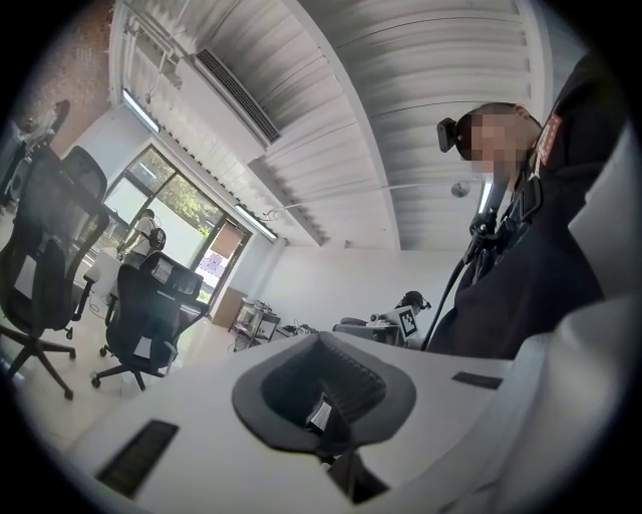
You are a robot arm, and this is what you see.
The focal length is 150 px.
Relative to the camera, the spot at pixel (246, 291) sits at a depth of five hundred five centimetres.
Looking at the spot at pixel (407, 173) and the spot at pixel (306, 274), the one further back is the spot at pixel (306, 274).
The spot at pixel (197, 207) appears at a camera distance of three hundred eighty-five centimetres.
